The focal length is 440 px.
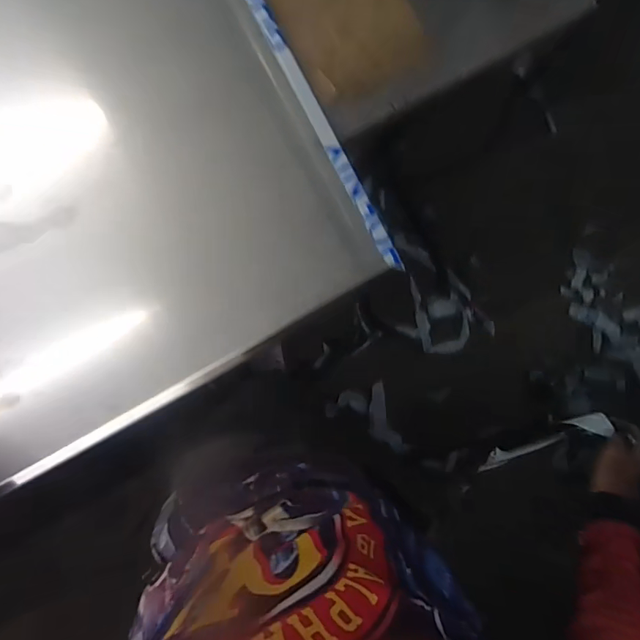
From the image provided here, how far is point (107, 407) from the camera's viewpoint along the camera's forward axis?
64.6 cm

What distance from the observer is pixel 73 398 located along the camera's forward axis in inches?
24.72

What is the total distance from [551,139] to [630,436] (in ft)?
3.750

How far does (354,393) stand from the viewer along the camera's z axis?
1.417 m

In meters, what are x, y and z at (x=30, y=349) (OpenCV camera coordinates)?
(-0.390, 0.040, 0.601)

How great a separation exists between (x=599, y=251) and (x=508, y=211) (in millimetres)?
381

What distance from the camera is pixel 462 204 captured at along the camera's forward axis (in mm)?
1414

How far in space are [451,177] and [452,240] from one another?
19.9 centimetres

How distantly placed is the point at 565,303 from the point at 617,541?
1178 millimetres

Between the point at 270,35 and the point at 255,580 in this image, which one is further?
the point at 270,35

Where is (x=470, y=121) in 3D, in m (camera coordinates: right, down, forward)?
(0.446, -0.586, 1.294)

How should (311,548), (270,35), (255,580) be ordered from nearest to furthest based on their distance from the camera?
(255,580), (311,548), (270,35)

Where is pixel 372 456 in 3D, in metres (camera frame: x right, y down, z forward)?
(0.170, 0.439, 1.409)

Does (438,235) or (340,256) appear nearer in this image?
(340,256)

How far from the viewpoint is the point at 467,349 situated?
146.8 centimetres

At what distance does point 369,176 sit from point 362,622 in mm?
1313

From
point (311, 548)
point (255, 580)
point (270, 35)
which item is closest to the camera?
point (255, 580)

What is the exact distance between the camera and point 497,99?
4.080 feet

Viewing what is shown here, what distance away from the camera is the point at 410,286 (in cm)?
146.7

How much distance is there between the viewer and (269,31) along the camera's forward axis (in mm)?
555

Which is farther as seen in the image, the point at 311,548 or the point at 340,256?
the point at 340,256

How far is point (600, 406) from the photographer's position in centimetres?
152.1

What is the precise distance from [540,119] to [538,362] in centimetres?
77.9
